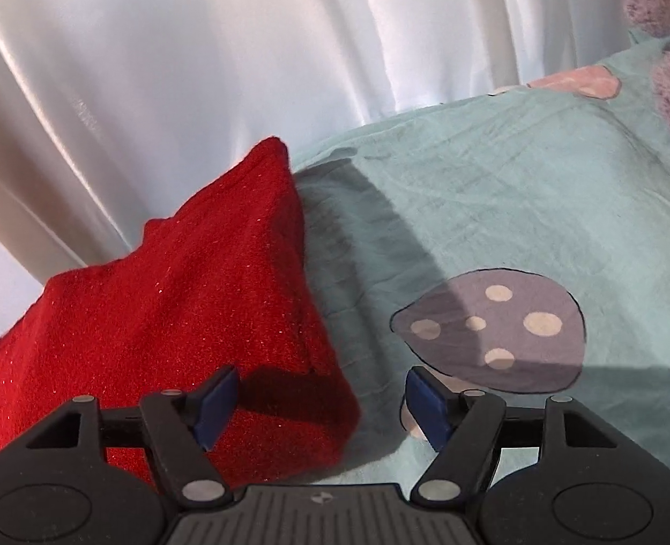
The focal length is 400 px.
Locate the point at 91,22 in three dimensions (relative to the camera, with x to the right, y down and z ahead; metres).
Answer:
(-0.226, -0.238, 0.267)

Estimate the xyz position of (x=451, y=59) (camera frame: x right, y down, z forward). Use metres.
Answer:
(0.126, -0.229, 0.372)

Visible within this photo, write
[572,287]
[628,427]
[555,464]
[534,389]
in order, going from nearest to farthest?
[555,464] < [628,427] < [534,389] < [572,287]

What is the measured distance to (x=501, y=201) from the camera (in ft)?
0.782

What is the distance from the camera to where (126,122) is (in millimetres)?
346

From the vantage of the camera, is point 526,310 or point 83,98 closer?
point 526,310

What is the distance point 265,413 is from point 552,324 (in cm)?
13.5

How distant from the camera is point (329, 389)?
15.5 centimetres

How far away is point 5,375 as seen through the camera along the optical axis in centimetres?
28.8

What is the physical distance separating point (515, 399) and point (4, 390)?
0.410m

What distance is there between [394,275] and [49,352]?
0.273 m

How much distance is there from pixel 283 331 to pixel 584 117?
0.859 feet

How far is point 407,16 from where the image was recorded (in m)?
0.331

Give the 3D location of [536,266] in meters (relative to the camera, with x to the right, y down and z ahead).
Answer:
(0.108, -0.004, 0.194)

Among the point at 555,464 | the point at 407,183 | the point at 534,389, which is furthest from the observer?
the point at 407,183

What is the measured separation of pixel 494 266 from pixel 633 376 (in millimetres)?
97

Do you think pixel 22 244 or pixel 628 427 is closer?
pixel 628 427

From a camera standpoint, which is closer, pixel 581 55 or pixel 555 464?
pixel 555 464

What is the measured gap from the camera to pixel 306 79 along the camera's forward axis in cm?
36.4

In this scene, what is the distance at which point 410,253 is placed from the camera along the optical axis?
0.237m

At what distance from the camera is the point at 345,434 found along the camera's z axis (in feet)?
0.503

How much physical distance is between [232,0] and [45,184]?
0.951ft

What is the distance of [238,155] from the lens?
40.6cm
